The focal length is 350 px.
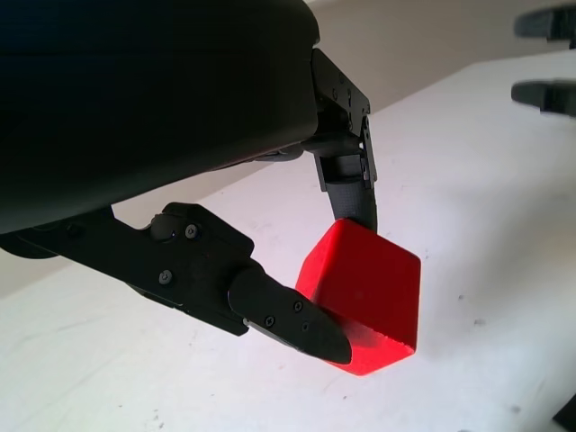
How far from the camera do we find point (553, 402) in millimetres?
163
